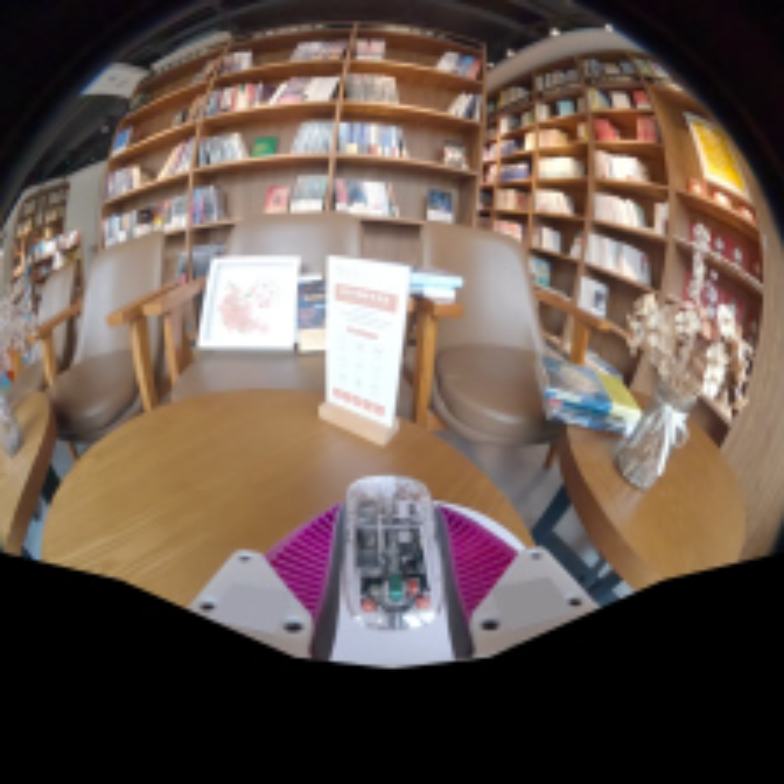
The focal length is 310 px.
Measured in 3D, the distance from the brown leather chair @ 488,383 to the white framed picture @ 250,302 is twenty-eight inches.
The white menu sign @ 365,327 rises eight inches from the work surface.
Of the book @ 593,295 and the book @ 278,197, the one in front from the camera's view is the book @ 278,197.
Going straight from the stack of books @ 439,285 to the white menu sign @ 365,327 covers fifteen inches.
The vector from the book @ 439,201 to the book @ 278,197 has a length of forty-one inches.
